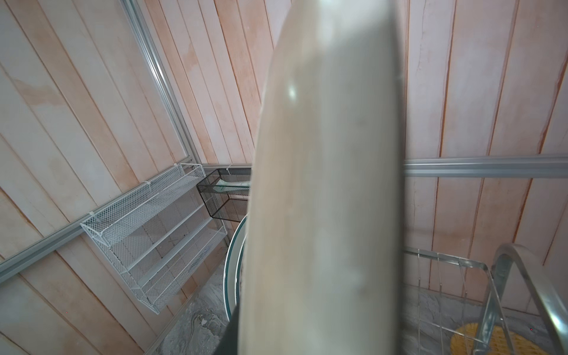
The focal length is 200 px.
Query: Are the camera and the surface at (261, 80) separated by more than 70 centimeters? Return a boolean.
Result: False
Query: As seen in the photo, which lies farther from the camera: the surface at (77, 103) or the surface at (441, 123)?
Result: The surface at (77, 103).
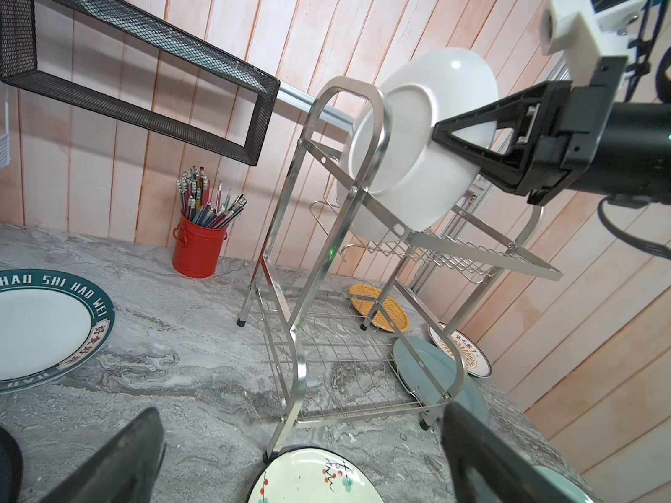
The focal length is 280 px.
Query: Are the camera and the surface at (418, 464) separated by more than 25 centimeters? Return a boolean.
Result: True
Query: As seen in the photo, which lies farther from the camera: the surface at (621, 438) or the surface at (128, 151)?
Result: The surface at (621, 438).
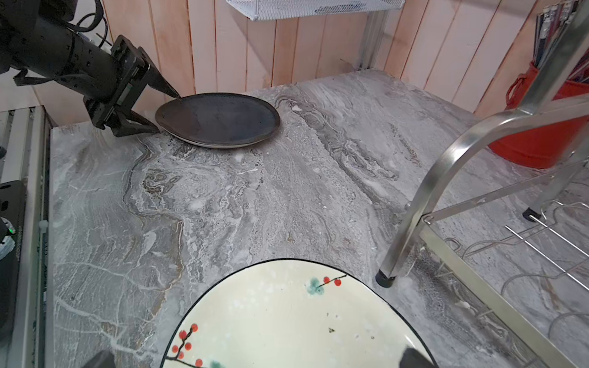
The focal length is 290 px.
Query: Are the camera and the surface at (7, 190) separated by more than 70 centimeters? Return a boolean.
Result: False
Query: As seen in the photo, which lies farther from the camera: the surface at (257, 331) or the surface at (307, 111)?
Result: The surface at (307, 111).
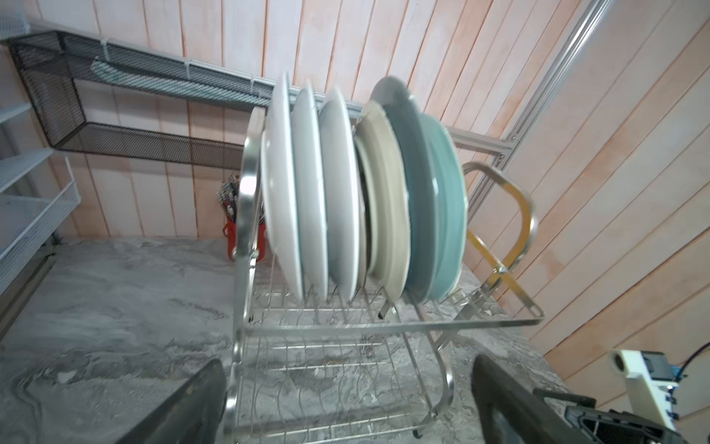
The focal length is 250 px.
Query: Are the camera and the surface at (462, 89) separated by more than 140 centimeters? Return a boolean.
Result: False
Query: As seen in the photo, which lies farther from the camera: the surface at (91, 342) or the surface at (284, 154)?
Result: The surface at (91, 342).
